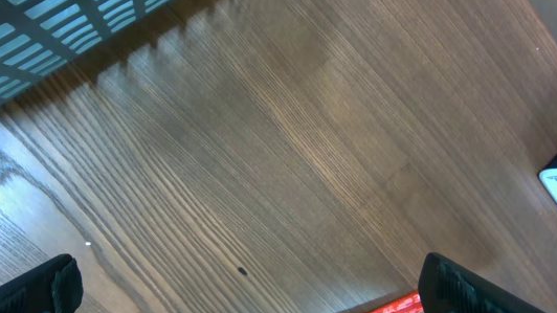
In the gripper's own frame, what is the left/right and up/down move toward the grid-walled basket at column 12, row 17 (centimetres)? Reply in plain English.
To center the grid-walled basket at column 12, row 17 on the tool axis, the gripper moves 13cm to the left and 6cm up.

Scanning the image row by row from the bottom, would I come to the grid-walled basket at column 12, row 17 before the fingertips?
No.

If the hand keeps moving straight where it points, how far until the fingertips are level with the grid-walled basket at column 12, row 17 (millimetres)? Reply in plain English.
Along the gripper's pointing direction, the grid-walled basket at column 12, row 17 lies ahead of the fingertips by 122mm.

